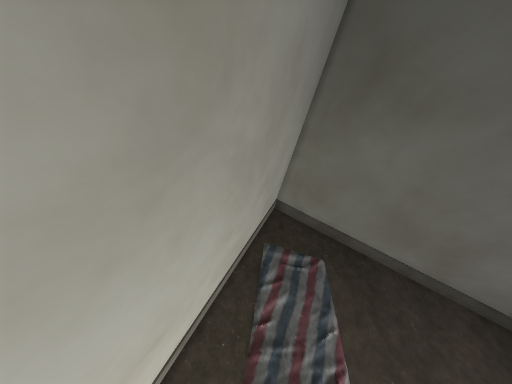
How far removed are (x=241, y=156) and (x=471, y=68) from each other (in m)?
0.995

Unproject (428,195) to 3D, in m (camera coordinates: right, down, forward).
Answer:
(0.985, 0.020, 1.071)

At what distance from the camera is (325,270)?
1.377m

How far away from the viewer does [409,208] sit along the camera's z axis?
1.163 m

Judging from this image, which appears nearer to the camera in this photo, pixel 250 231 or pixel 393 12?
pixel 393 12

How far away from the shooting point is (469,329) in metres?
1.257

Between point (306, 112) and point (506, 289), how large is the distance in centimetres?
165.3

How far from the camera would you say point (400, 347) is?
3.662 feet

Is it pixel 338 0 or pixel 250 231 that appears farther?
pixel 250 231

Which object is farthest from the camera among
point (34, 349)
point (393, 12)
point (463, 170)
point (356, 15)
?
point (463, 170)

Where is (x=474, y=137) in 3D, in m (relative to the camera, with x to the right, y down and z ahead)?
(0.988, -0.246, 0.848)

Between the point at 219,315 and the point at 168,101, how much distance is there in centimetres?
117.8

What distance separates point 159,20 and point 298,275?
1413 millimetres

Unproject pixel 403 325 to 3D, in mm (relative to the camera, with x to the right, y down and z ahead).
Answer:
(948, 858, 1205)

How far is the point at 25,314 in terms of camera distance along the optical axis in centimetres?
20.3

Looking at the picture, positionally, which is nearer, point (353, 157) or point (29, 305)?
point (29, 305)

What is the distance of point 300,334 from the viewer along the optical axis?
1068 millimetres

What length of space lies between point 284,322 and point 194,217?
100.9 cm

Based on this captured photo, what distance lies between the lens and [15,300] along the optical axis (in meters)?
0.189

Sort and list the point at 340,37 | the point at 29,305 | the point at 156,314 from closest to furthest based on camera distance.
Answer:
the point at 29,305 < the point at 156,314 < the point at 340,37

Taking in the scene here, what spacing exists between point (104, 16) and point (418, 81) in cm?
113.7

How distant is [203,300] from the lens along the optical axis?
932 millimetres

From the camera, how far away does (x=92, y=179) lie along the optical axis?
0.202 meters
